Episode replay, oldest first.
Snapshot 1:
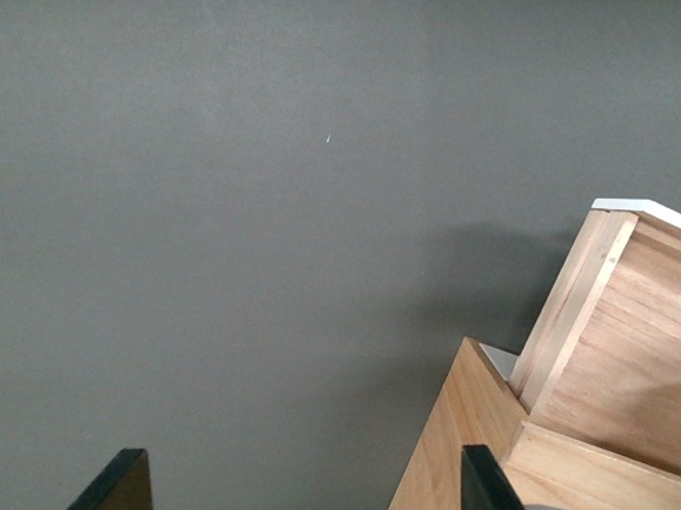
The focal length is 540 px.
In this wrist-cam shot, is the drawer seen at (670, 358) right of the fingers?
yes
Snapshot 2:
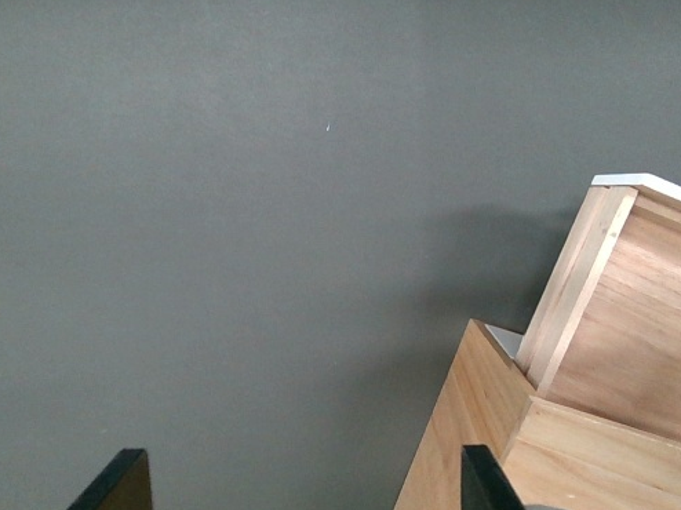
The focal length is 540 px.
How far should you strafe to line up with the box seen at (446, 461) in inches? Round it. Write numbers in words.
four inches right
